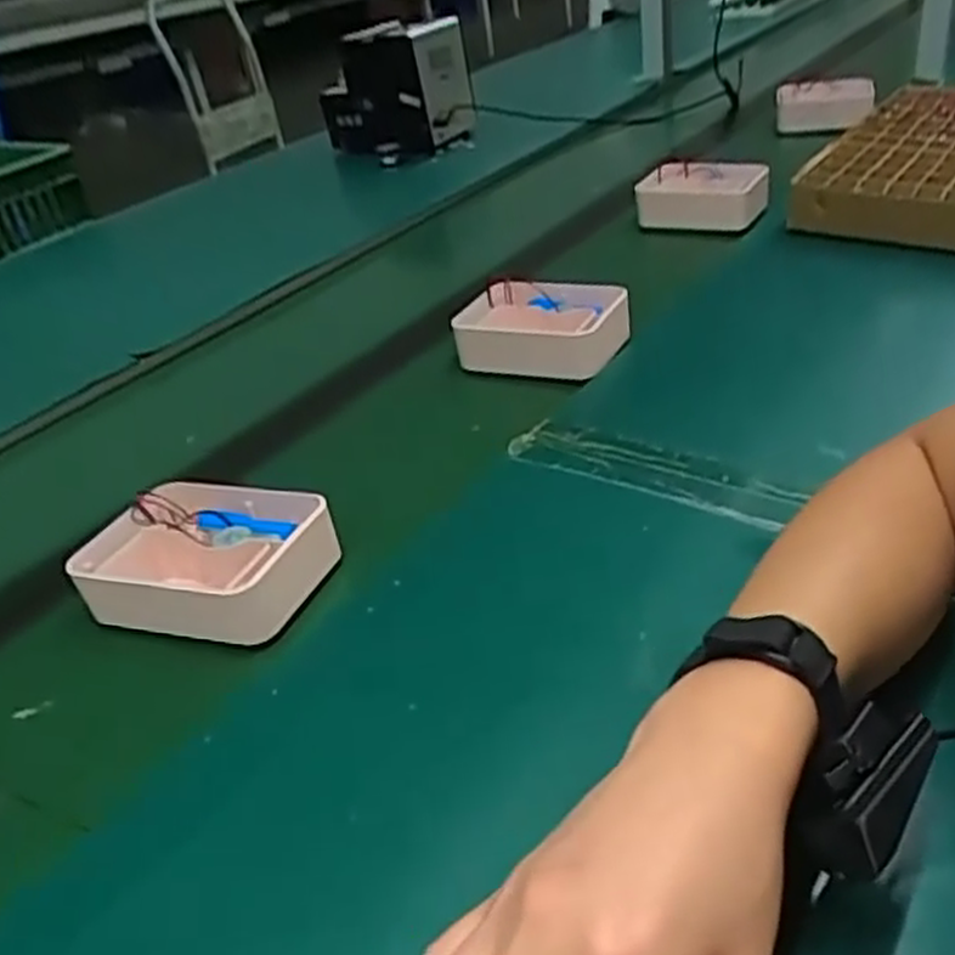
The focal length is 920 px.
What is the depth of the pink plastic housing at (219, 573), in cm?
55.2
